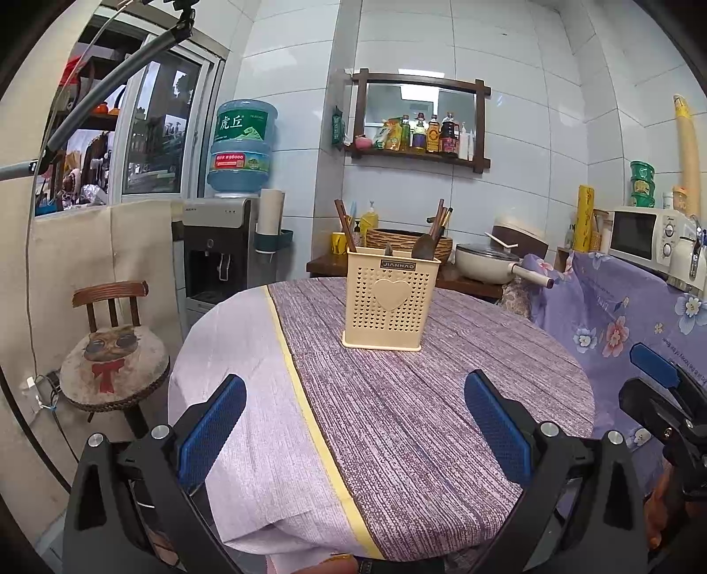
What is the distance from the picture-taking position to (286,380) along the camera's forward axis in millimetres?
332

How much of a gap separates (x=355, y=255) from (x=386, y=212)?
43.41 inches

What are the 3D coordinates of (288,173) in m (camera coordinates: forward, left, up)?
(1.054, 0.281, 0.526)

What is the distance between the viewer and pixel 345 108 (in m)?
1.199

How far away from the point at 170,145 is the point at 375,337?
3.724ft

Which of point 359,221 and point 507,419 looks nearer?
point 507,419

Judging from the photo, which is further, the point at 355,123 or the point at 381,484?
the point at 355,123

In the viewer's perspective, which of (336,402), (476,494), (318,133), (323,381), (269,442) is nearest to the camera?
(476,494)

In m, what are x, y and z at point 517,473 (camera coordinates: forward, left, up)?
(0.057, -0.049, -0.053)

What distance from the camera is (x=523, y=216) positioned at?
1245mm

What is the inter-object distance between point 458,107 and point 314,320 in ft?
4.651

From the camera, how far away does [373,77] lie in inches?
45.34

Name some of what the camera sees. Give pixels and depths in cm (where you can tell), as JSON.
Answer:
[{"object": "purple flowered cloth", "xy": [619, 318]}, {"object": "cat cushion", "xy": [113, 367]}, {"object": "round table", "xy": [420, 420], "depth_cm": 28.1}, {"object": "microwave", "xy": [641, 232]}, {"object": "water dispenser", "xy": [221, 252]}, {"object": "pan", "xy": [486, 263], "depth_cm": 93.4}]

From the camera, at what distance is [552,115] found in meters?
1.006

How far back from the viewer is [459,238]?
1361 mm

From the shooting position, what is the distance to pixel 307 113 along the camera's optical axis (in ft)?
3.150

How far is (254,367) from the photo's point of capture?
349 millimetres

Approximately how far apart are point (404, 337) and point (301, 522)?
32.8 cm
